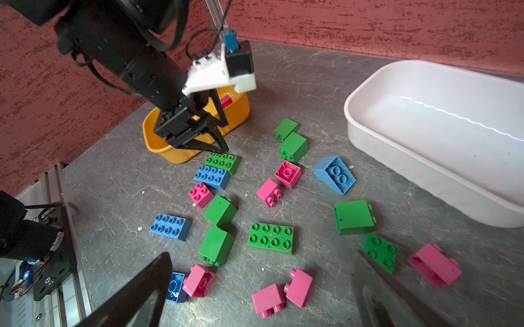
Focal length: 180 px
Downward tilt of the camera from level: 53 degrees
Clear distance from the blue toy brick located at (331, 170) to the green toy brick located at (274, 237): 83 millimetres
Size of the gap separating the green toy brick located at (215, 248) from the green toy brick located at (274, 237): 29 millimetres
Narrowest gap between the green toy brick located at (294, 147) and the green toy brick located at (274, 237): 106 millimetres
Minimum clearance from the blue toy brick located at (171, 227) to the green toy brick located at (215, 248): 57 millimetres
